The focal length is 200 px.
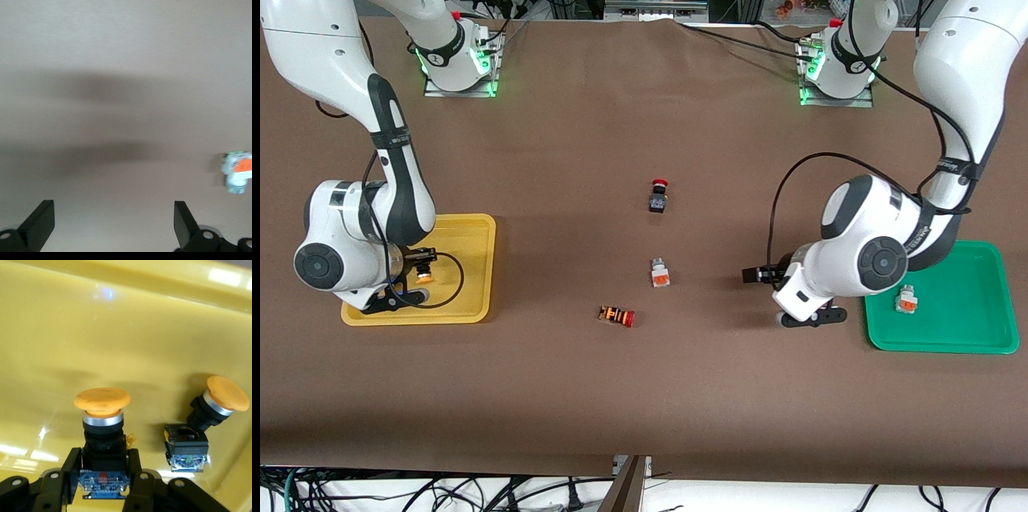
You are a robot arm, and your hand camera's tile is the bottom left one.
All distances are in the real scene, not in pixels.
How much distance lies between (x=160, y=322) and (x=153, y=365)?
37 millimetres

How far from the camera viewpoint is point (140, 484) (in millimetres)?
109

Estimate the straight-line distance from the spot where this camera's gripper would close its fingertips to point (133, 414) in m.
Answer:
0.056

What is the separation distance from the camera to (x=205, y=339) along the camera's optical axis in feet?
0.556

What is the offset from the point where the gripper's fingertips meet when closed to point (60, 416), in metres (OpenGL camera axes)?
(-0.050, 0.030, -0.038)

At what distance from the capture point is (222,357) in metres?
0.177

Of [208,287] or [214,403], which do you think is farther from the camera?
[214,403]

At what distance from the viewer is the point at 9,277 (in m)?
0.144

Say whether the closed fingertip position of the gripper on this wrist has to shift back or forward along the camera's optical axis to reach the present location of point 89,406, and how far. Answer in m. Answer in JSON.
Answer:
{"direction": "back", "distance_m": 0.029}

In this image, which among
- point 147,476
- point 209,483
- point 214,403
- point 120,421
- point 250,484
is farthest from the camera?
point 209,483

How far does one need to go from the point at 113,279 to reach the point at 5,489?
145 mm

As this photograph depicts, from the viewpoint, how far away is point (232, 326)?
16.5 centimetres

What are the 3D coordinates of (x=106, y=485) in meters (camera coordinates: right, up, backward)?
(-0.014, -0.071, -0.144)

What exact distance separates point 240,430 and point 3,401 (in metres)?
0.242

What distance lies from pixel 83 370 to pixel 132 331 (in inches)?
2.15

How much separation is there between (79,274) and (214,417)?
0.505ft

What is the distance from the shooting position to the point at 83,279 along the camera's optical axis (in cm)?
14.6

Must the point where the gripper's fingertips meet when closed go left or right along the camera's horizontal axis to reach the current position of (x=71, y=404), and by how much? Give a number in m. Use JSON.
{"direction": "left", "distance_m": 0.036}

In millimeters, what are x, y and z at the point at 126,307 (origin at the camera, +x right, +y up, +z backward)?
(0, 60, -156)

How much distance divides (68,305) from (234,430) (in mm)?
201

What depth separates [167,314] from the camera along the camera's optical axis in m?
0.159

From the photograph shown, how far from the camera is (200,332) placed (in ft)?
0.547

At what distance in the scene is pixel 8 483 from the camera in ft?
0.342

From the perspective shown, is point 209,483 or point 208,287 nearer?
point 208,287

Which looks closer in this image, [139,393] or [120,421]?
[120,421]

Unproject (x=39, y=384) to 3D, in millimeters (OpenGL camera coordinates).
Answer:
(-80, 2, -184)

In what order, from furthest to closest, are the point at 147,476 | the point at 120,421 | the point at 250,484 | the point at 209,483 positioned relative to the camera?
the point at 209,483
the point at 250,484
the point at 120,421
the point at 147,476
